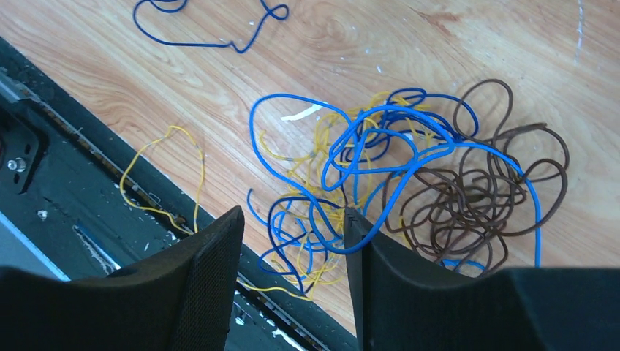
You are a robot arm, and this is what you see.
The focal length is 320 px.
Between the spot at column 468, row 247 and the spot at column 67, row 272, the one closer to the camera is the spot at column 468, row 247.
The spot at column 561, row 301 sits 0.031m from the camera.
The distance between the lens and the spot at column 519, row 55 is 0.176m.
